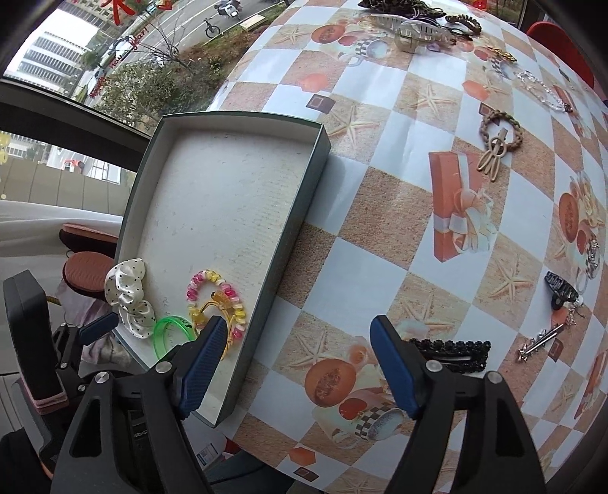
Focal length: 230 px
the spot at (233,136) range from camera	21.9 centimetres
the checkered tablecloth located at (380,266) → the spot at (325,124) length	14.0 centimetres
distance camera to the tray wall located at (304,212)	18.8 centimetres
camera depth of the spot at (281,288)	20.2 centimetres
